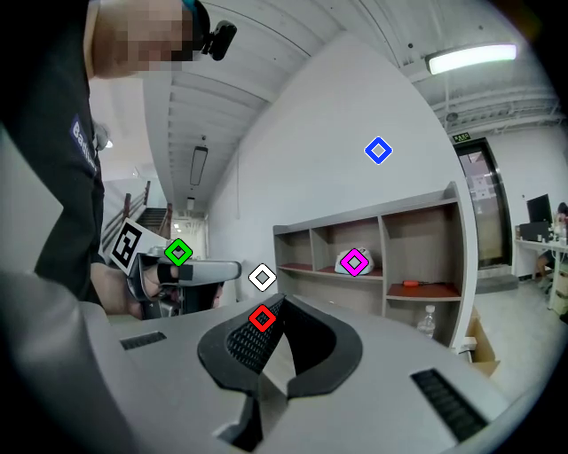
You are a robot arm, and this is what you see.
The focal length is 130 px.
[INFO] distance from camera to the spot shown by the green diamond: 188 mm
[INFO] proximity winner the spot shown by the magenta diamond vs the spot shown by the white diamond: The spot shown by the magenta diamond
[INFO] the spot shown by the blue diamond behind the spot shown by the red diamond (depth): 407 mm
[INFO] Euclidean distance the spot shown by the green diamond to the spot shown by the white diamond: 1119 mm
